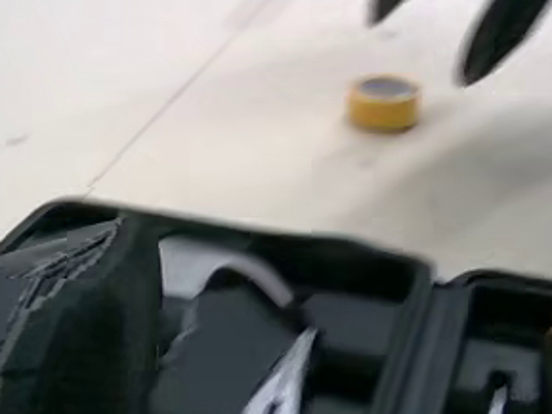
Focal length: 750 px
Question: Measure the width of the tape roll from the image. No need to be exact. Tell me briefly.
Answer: Looks like 0.04 meters.

